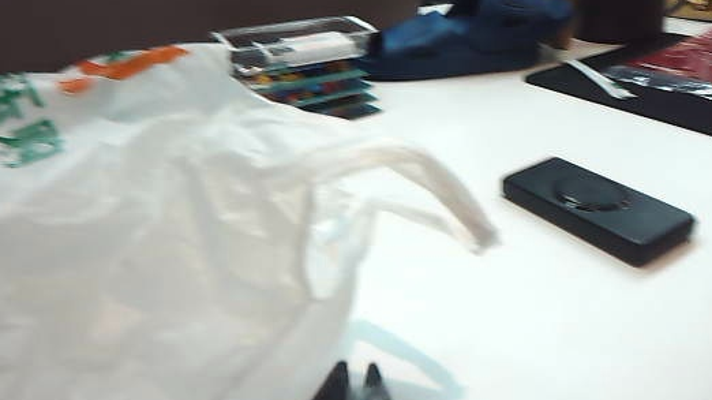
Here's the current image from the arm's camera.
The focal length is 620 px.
Q1. In the real world, how long is the power bank located at column 629, row 224?
A1. 13.7 centimeters

Q2. Let me know the depth of the power bank located at column 629, row 224.
A2. 44.1 centimeters

